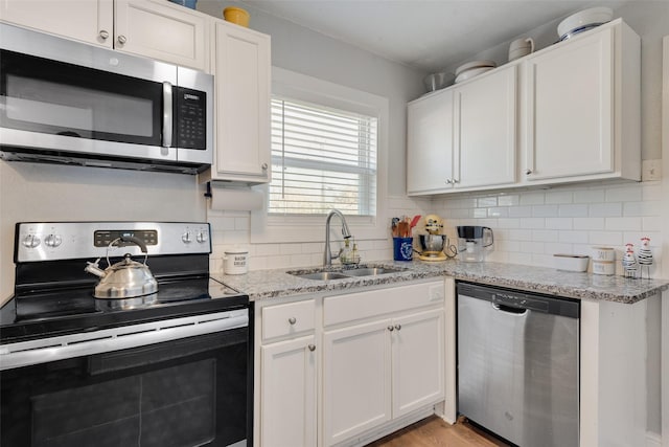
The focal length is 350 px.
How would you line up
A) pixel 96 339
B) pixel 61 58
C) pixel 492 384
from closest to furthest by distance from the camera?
pixel 96 339 < pixel 61 58 < pixel 492 384

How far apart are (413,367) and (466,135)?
1549mm

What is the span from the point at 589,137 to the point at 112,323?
224cm

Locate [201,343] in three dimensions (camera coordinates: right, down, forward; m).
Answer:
(-0.48, 0.44, 1.27)

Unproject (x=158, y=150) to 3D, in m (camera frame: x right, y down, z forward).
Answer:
(-0.75, -0.31, 1.48)

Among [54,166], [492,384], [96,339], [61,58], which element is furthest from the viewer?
[492,384]

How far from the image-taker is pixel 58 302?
125cm

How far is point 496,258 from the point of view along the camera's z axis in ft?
8.34

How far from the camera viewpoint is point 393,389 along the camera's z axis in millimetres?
1866

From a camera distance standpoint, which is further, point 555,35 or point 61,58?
point 555,35

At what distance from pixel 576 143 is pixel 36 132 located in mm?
2408

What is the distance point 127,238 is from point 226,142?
2.03 ft

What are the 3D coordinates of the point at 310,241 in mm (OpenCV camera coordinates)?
(-157, 119, 2340)

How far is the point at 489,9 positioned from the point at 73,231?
2517 mm

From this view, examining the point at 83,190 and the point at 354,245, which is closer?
the point at 83,190

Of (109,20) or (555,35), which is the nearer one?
(109,20)

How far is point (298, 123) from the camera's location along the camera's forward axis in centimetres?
232

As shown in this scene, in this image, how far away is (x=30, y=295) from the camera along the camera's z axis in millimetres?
1382

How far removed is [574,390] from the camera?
1.54 metres

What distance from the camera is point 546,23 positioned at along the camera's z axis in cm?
222

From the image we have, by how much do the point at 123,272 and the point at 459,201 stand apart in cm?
237

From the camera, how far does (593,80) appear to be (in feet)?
5.78

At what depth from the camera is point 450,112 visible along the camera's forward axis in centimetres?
250
